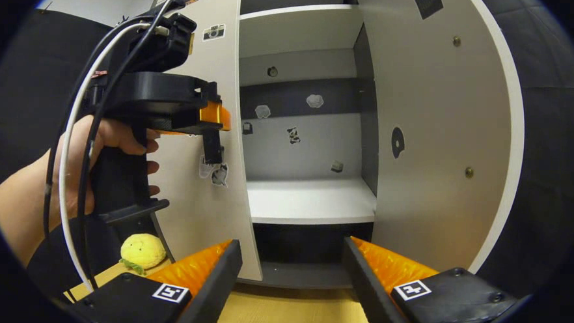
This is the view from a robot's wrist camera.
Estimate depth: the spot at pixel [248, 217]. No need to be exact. 0.34 meters.
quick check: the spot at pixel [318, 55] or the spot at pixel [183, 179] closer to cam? The spot at pixel [183, 179].
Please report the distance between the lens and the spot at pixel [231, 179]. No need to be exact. 0.32 meters.
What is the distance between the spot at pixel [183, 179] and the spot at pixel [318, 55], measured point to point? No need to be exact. 0.56 meters.
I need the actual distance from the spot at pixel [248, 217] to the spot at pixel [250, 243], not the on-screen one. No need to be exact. 0.07 meters.
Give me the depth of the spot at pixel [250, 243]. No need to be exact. 0.36 meters.
